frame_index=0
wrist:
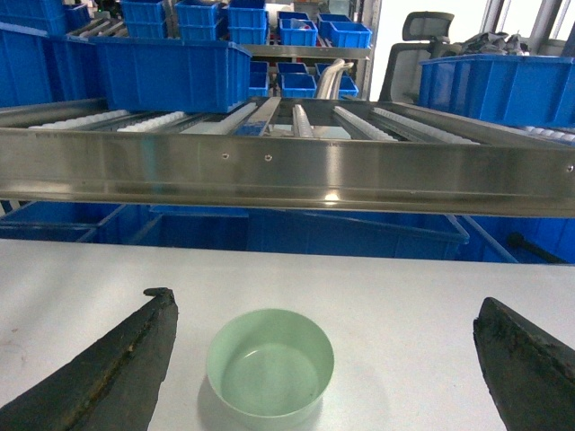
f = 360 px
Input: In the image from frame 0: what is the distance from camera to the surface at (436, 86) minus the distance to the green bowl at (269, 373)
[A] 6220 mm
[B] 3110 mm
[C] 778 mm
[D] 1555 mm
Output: [C] 778 mm
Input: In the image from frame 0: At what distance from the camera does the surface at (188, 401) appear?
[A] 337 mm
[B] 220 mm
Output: [A] 337 mm
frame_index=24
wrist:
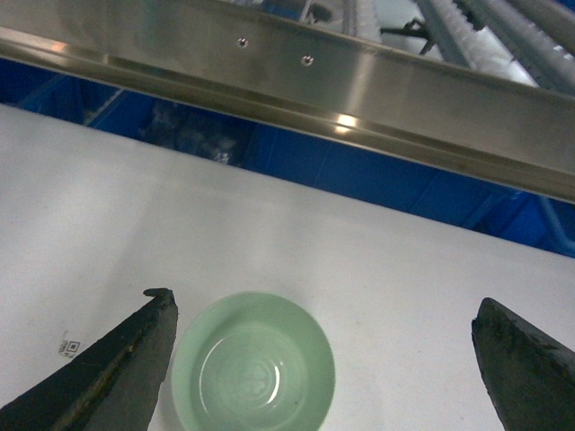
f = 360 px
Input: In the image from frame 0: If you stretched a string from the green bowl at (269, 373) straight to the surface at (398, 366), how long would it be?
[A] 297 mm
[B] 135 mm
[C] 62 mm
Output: [B] 135 mm
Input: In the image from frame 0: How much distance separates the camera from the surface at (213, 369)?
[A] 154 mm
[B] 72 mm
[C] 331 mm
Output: [C] 331 mm
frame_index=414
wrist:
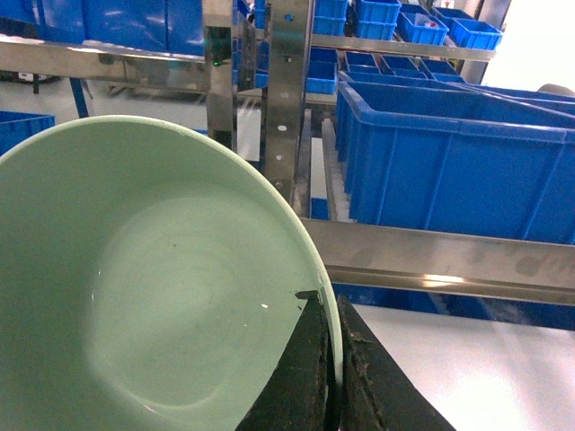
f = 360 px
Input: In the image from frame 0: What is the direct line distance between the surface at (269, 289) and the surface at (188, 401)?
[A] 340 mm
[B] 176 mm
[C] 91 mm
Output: [B] 176 mm
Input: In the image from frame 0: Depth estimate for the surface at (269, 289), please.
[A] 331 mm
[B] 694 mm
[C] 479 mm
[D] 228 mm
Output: [C] 479 mm
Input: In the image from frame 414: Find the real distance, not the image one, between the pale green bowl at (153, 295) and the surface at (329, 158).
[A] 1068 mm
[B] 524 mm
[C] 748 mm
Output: [C] 748 mm
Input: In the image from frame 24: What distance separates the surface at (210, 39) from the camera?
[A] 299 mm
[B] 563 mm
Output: [A] 299 mm
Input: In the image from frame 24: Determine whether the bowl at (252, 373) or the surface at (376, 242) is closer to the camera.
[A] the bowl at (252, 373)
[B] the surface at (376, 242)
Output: [A] the bowl at (252, 373)
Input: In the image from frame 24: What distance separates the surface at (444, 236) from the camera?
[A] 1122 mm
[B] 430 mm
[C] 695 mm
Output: [B] 430 mm
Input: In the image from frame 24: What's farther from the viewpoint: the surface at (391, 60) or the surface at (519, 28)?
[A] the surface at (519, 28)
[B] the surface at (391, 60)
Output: [A] the surface at (519, 28)
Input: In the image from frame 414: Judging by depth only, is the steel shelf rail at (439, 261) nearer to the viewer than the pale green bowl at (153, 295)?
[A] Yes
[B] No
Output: [B] No
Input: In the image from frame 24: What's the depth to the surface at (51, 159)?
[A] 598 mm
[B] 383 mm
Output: [B] 383 mm
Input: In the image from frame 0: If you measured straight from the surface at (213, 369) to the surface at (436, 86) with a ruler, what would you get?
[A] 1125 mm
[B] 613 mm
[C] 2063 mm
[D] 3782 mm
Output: [A] 1125 mm
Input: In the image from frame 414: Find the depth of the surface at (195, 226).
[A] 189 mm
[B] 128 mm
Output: [B] 128 mm
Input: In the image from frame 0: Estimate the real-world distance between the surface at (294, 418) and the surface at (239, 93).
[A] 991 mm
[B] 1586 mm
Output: [A] 991 mm
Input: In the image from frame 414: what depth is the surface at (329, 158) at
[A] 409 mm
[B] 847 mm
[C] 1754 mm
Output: [B] 847 mm
